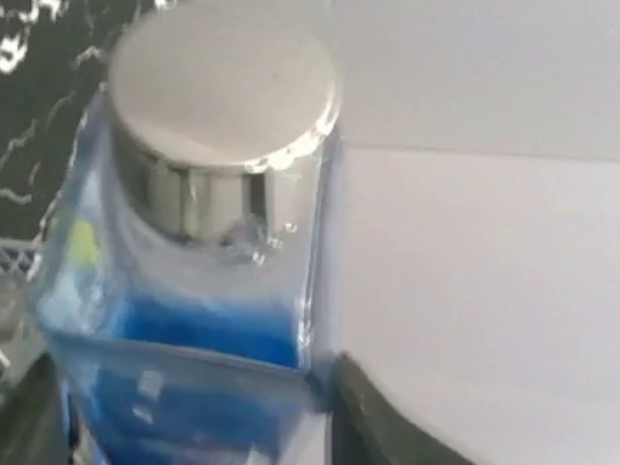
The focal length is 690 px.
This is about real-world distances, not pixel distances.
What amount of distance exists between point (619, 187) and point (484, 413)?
0.241 m

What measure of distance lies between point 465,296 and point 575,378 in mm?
102

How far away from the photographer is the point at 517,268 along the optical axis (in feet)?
1.919

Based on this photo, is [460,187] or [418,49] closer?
[418,49]

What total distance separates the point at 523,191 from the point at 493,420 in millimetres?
219

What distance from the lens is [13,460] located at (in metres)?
0.082

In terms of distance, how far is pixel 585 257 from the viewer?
58.3 centimetres

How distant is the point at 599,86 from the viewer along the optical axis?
1.918 feet

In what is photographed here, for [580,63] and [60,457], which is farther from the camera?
[580,63]

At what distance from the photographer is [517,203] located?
2.053 ft

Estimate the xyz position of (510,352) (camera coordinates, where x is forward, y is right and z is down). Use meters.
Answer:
(0.538, 0.150, 0.091)

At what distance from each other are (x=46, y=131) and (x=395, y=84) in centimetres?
32.7

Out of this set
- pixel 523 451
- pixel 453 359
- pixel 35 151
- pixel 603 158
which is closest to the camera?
pixel 35 151

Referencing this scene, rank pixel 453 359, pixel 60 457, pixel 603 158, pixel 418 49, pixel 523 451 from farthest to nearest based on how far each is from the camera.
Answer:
1. pixel 603 158
2. pixel 418 49
3. pixel 453 359
4. pixel 523 451
5. pixel 60 457

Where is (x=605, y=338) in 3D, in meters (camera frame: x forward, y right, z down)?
(0.538, 0.218, 0.080)

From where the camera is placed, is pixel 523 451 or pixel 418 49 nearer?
pixel 523 451

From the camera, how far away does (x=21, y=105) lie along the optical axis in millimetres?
389

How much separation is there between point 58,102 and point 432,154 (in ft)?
1.221

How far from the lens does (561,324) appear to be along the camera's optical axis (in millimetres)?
549

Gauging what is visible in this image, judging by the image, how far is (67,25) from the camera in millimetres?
426

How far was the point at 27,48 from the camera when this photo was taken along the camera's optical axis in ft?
1.283

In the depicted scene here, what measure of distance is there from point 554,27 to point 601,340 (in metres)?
0.237

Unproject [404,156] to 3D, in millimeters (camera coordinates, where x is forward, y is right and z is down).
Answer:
(679, 87, -71)
